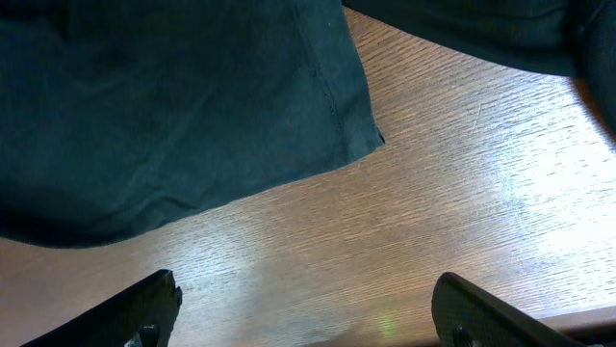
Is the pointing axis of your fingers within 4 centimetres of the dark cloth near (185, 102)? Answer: No.
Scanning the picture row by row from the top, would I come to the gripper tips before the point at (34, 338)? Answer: Yes.
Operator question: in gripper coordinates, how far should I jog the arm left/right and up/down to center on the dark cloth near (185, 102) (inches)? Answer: left: 3.0 / up: 1.2
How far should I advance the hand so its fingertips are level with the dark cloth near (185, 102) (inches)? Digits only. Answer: 4.9
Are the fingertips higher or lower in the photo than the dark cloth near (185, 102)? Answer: Lower.
